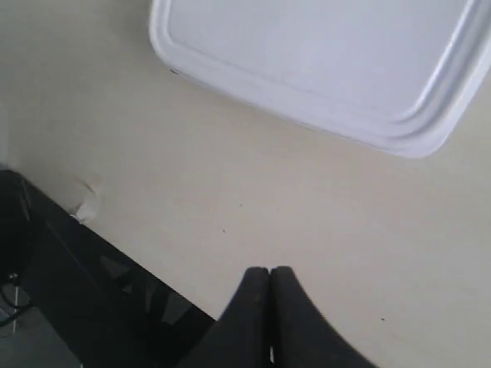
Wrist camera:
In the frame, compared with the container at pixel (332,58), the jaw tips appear lower.
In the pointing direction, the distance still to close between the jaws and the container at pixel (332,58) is 10.9 cm.
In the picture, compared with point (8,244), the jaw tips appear lower.
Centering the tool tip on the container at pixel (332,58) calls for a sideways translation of 3.3 cm to the right.
